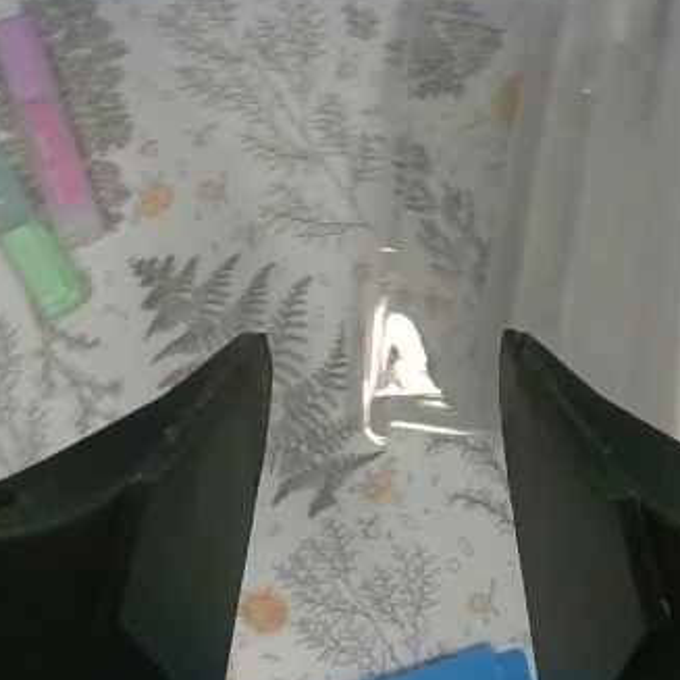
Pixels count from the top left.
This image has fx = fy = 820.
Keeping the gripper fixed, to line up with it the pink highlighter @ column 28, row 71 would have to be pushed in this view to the right.
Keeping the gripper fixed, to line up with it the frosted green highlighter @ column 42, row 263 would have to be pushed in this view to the right.
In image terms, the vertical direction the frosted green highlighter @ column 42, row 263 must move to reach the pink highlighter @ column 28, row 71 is up.
